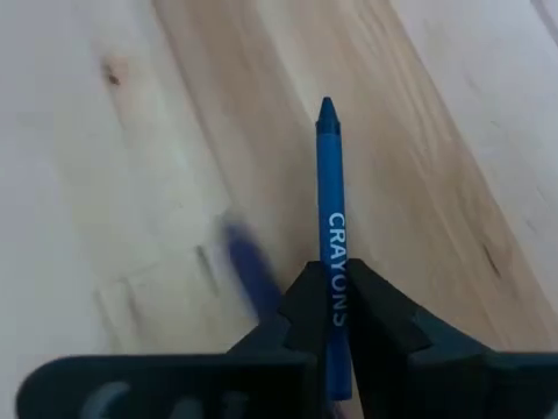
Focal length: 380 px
From this vantage point, how far off is the wooden table at pixel (x=481, y=139) in centimeters? Number only. -> 12
What's the camera's distance to the blue crayon at pixel (x=329, y=199) in centimeters? Number only. -> 10
Need the closer of pixel (x=30, y=400) and pixel (x=543, y=218) to the camera. -> pixel (x=30, y=400)
How far into the scene is pixel (x=517, y=59), counting from the camera in centimeters? Number only. -> 12
Find the depth of pixel (x=430, y=176). Give it in centimeters. Number only. -> 12
How far off is pixel (x=188, y=189) from whoever took this picture in centimeters? Number only. -> 13
Please tell me the depth of pixel (x=169, y=305) as seen from the camera. Give it in centimeters. Number only. -> 12
Using depth, how far is pixel (x=543, y=218) from the wooden table at pixel (x=481, y=139) in centimeters? Number only. -> 3
